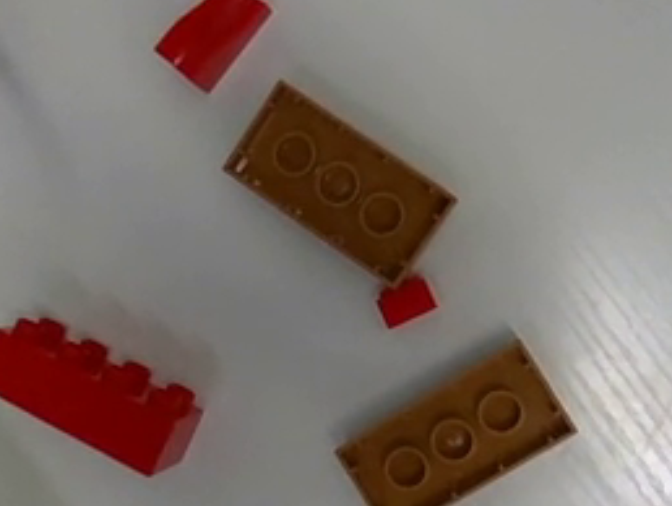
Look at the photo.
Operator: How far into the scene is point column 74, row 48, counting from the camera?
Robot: 33.4 centimetres
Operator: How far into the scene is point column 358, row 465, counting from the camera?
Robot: 30.4 centimetres
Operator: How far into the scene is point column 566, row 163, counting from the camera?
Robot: 30.9 centimetres
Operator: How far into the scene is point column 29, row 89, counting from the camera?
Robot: 33.6 centimetres
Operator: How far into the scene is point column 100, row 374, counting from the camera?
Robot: 30.4 centimetres
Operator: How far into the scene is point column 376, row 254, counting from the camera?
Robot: 30.8 centimetres
